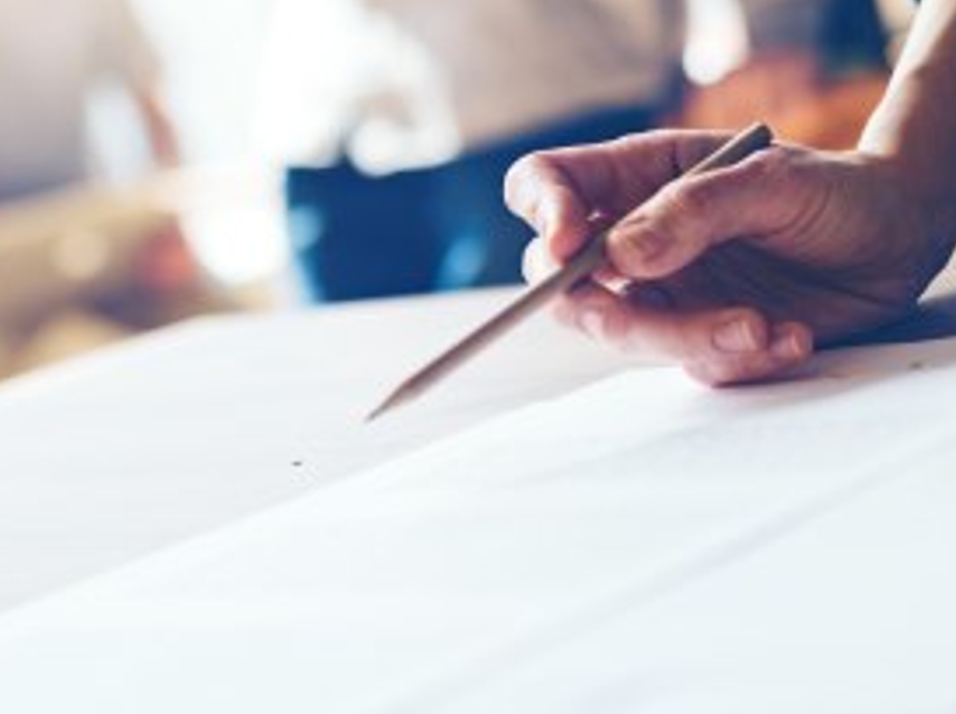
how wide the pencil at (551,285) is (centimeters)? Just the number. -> 0.6
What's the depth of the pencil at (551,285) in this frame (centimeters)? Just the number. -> 91.3
